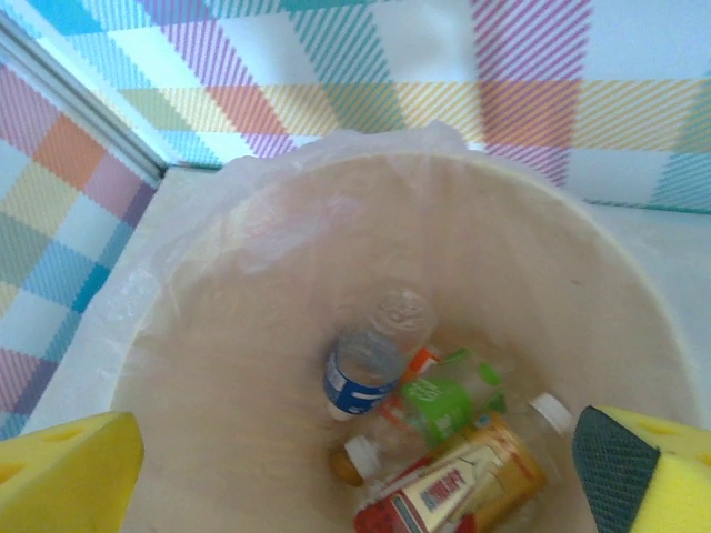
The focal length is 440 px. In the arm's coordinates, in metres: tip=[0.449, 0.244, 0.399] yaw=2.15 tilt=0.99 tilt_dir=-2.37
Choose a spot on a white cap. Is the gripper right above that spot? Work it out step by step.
White cap: at (361, 450)
Going straight down, the gripper lands at: (459, 486)
Error right in the picture ~ -0.081 m
Error up in the picture ~ 0.030 m
Picture right, in the arm's axes = (cos(yaw), sin(yaw)) = (cos(2.15), sin(2.15)) = (-0.547, 0.837)
Picture up, in the arm's axes = (-sin(yaw), cos(yaw)) = (-0.837, -0.547)
Move = error right * picture right + error up * picture up = -0.081 * (-0.547, 0.837) + 0.030 * (-0.837, -0.547) = (0.019, -0.084) m
New position = tip + move = (0.449, 0.244) + (0.019, -0.084) = (0.468, 0.160) m
Length of the move = sqrt(0.019**2 + (-0.084)**2) = 0.086 m
Lined up (within 0.02 m)? 0.086 >= 0.02, so no
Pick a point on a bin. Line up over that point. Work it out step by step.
Bin: at (228, 310)
Going straight down, the gripper lands at: (459, 486)
Error right in the picture ~ -0.124 m
Error up in the picture ~ 0.099 m
Picture right, in the arm's axes = (cos(yaw), sin(yaw)) = (cos(2.15), sin(2.15)) = (-0.547, 0.837)
Picture up, in the arm's axes = (-sin(yaw), cos(yaw)) = (-0.837, -0.547)
Move = error right * picture right + error up * picture up = -0.124 * (-0.547, 0.837) + 0.099 * (-0.837, -0.547) = (-0.015, -0.158) m
New position = tip + move = (0.449, 0.244) + (-0.015, -0.158) = (0.434, 0.086) m
Length of the move = sqrt((-0.015)**2 + (-0.158)**2) = 0.159 m
Already lined up (within 0.02 m)? 0.159 >= 0.02, so no
